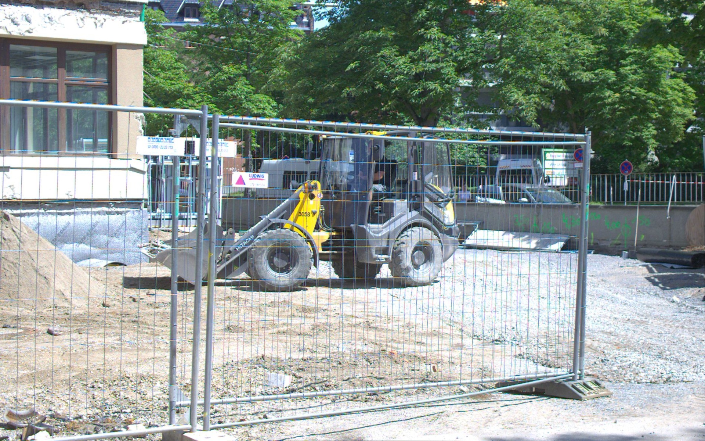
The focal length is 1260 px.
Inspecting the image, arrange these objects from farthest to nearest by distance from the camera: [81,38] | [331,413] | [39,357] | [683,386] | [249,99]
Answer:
[249,99]
[81,38]
[39,357]
[683,386]
[331,413]

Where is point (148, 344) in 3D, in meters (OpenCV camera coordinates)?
(-1.96, 1.24, 12.22)

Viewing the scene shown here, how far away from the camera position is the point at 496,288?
1964cm

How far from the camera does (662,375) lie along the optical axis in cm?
1108

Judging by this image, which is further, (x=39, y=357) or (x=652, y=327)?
(x=652, y=327)

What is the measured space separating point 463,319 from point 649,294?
4335 millimetres

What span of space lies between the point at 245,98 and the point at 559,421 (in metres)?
39.3

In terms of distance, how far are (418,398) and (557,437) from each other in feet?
5.16

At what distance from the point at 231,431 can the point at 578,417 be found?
2.66 m

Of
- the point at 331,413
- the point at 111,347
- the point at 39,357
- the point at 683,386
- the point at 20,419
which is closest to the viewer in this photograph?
the point at 20,419

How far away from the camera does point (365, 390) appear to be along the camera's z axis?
30.9 feet

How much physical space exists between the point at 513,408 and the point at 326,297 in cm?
911

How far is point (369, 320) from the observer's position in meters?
15.6

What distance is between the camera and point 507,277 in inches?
874

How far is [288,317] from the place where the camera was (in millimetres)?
15474

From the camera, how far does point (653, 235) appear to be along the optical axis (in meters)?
28.9

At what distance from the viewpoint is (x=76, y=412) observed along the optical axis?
28.5 feet

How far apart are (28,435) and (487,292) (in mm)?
11942

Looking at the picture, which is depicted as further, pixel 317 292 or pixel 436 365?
pixel 317 292

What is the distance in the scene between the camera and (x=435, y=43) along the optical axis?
37.6 m

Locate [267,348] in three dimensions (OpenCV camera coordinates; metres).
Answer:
(-0.80, 1.27, 12.10)

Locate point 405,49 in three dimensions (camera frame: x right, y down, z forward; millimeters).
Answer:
(1692, -5034, 38208)
